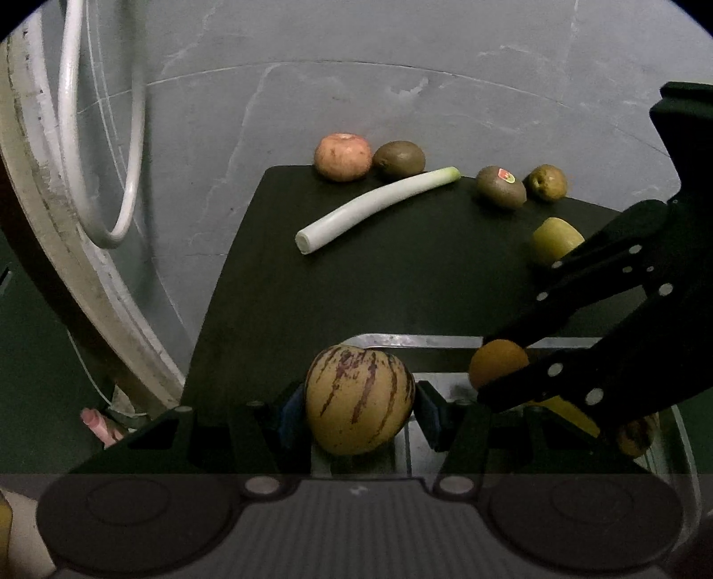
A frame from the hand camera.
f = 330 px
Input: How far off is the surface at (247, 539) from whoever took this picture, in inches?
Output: 1.7
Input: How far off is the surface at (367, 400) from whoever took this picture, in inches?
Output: 5.4
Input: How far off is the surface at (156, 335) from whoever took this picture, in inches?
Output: 22.6
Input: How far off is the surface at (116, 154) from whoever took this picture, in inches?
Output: 13.6
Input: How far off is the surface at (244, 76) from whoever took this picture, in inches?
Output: 12.3
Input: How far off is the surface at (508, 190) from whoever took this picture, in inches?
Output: 13.5
